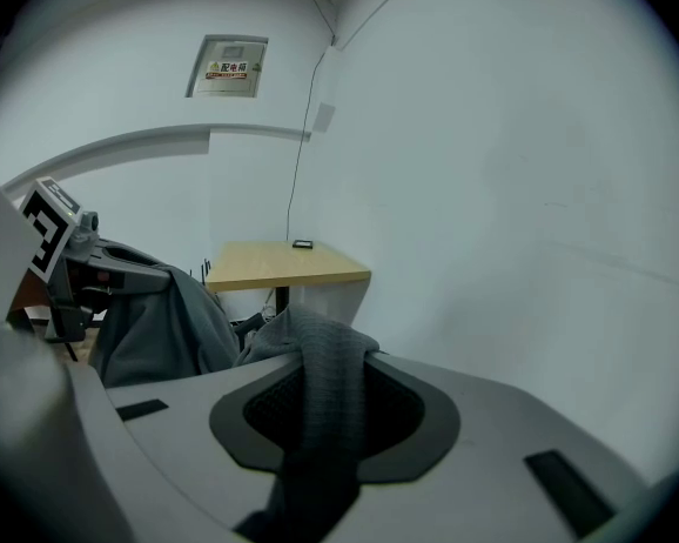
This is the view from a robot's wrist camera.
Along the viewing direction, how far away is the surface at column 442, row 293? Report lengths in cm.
45.5
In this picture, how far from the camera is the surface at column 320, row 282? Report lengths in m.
0.656
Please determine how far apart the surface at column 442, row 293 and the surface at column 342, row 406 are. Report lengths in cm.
46.8
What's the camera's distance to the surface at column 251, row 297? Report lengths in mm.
1340
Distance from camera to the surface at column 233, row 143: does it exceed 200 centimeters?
no
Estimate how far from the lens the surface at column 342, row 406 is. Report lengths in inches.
3.3
